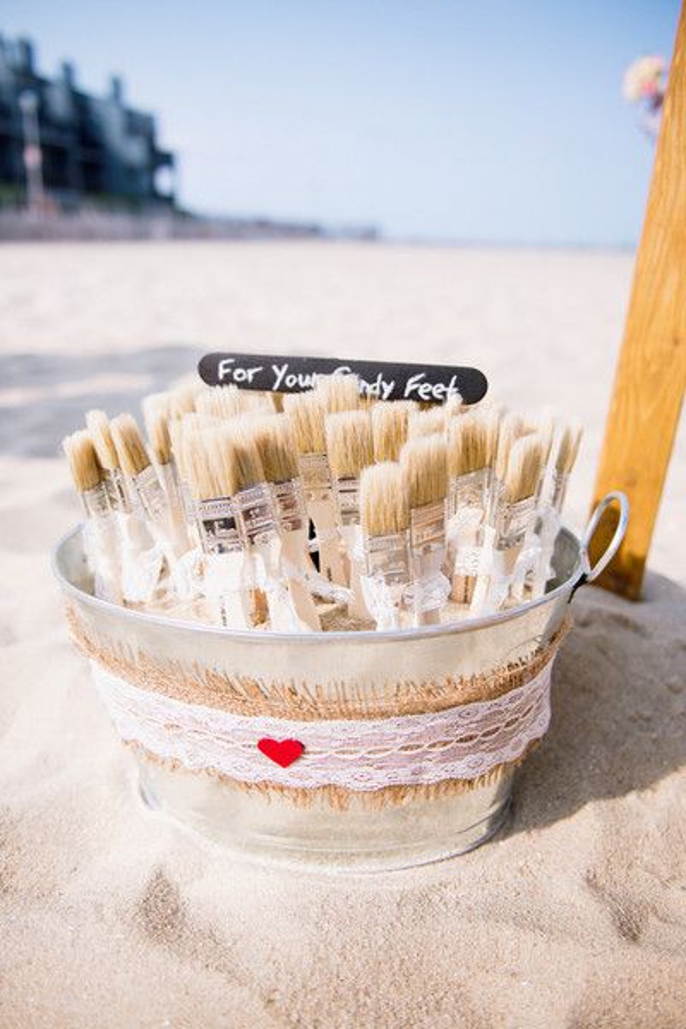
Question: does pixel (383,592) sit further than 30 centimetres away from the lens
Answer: yes

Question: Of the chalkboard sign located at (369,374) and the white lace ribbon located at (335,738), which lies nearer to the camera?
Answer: white lace ribbon

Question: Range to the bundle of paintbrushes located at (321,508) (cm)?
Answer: 82.2

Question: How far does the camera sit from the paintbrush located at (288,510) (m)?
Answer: 0.753

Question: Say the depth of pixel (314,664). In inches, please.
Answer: 27.7

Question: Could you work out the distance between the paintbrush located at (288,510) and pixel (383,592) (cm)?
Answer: 9.4

